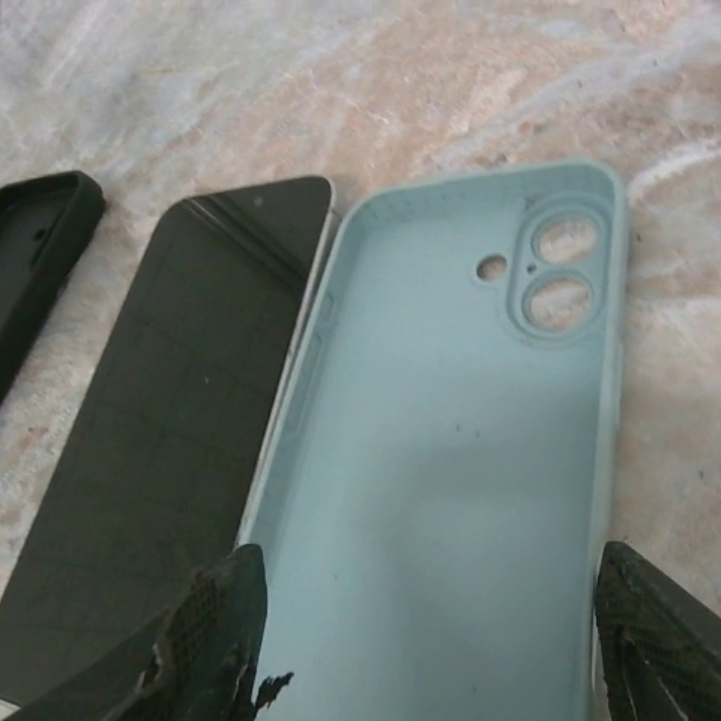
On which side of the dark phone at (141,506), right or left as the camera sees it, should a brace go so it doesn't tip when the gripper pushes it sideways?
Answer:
left
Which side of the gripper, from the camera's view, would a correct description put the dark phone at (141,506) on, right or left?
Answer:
left
